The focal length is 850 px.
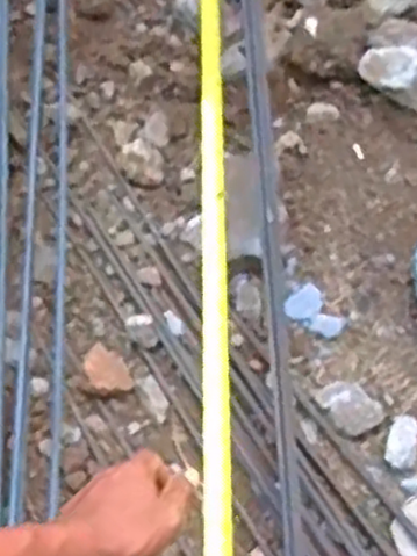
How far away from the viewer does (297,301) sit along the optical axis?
4.771 feet

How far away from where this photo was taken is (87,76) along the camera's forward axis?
177.1cm

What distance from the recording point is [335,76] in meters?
1.647

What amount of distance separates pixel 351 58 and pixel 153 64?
405 mm

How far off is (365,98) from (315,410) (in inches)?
25.38

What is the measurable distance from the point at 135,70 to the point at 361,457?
0.918 m

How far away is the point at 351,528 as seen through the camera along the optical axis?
1247 mm

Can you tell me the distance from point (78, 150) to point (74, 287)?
0.315 meters

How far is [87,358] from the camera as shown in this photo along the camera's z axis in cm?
142.7

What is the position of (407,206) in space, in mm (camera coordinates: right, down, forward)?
(360, -130, 1530)

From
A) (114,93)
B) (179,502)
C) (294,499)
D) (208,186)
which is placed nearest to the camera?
(179,502)

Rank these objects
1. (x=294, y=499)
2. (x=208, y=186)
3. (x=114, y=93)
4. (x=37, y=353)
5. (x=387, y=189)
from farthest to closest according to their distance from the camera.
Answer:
(x=114, y=93) > (x=387, y=189) > (x=37, y=353) > (x=294, y=499) > (x=208, y=186)

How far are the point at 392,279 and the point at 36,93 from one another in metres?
0.769

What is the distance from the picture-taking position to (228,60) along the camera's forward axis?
170.8 centimetres

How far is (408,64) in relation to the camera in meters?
1.586

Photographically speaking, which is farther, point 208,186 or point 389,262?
point 389,262

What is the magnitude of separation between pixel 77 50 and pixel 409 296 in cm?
87.8

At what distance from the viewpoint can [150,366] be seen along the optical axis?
1.412 meters

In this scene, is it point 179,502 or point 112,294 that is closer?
point 179,502

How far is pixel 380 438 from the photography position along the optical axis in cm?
129.1

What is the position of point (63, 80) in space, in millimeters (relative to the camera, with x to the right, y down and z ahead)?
(-273, -372, 1675)

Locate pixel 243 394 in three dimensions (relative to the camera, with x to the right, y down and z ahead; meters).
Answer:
(0.057, 0.190, 1.378)

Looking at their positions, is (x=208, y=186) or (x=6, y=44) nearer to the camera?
(x=208, y=186)
